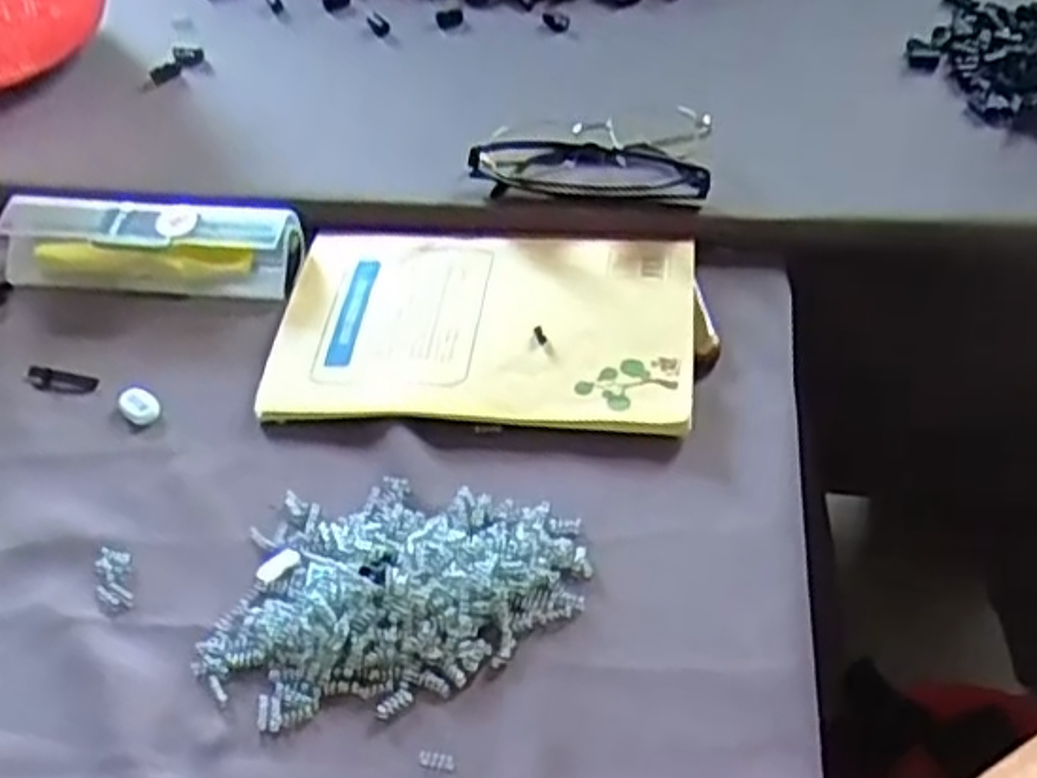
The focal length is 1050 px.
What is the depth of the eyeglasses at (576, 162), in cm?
58.3
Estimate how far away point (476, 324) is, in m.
0.521
